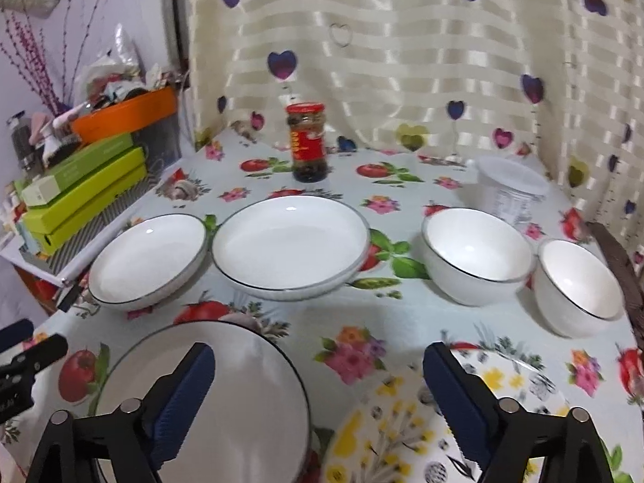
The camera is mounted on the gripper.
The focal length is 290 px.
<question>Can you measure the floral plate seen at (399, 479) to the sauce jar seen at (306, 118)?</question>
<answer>464 millimetres</answer>
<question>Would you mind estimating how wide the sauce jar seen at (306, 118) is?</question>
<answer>54 millimetres</answer>
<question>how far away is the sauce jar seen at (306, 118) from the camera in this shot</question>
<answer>407 millimetres</answer>
